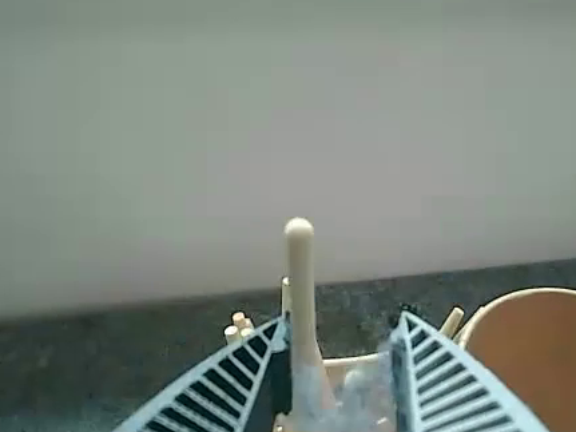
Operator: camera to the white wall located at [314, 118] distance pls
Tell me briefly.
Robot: Its depth is about 13.5 inches.
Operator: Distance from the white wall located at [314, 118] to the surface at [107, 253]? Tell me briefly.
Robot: Close to 6.4 inches.
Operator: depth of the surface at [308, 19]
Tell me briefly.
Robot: The camera is 11.6 inches from the surface at [308, 19].
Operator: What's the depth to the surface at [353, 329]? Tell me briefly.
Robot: Its depth is about 16.8 inches.
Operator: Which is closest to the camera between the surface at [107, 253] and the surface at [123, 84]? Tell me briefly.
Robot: It's the surface at [123, 84].
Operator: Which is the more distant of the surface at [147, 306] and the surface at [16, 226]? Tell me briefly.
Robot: the surface at [147, 306]
